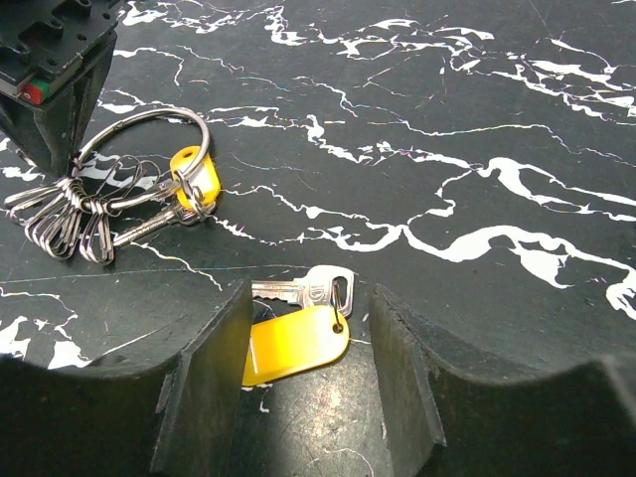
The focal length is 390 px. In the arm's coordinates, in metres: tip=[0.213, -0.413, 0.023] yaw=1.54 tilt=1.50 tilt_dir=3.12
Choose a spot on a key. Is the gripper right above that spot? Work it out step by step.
Key: at (310, 290)
Where the gripper would land: (308, 299)
Offset right in the picture ≈ 0.001 m
Offset up in the picture ≈ 0.004 m
Picture right, in the arm's axes = (cos(yaw), sin(yaw)) = (cos(1.54), sin(1.54)) = (0.031, 1.000)
Picture up, in the arm's axes = (-sin(yaw), cos(yaw)) = (-1.000, 0.031)
Move = offset right * picture right + offset up * picture up = 0.001 * (0.031, 1.000) + 0.004 * (-1.000, 0.031) = (-0.004, 0.001) m
Target = tip + move = (0.213, -0.413) + (-0.004, 0.001) = (0.209, -0.412) m
Distance to move = sqrt((-0.004)^2 + 0.001^2) = 0.004 m
Lined up (within 0.02 m)? 0.004 < 0.02, so yes
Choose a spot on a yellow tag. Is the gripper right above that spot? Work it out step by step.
Yellow tag: at (296, 342)
Where the gripper would land: (308, 299)
Offset right in the picture ≈ -0.004 m
Offset up in the picture ≈ -0.018 m
Picture right, in the arm's axes = (cos(yaw), sin(yaw)) = (cos(1.54), sin(1.54)) = (0.031, 1.000)
Picture up, in the arm's axes = (-sin(yaw), cos(yaw)) = (-1.000, 0.031)
Move = offset right * picture right + offset up * picture up = -0.004 * (0.031, 1.000) + (-0.018) * (-1.000, 0.031) = (0.018, -0.005) m
Target = tip + move = (0.213, -0.413) + (0.018, -0.005) = (0.231, -0.418) m
Distance to move = sqrt(0.018^2 + (-0.005)^2) = 0.019 m
Lined up (within 0.02 m)? 0.019 < 0.02, so yes
